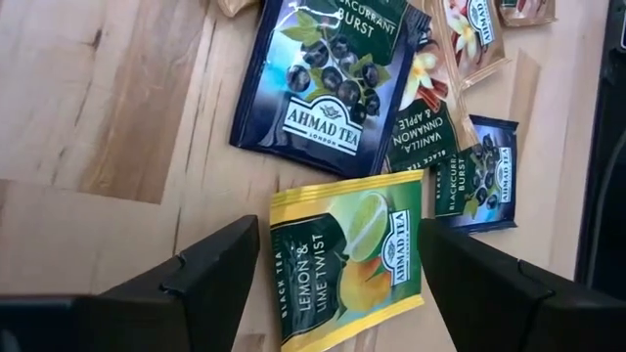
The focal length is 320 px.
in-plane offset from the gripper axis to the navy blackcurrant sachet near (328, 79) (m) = 0.01 left, then 0.05 up
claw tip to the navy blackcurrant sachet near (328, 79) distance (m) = 0.06
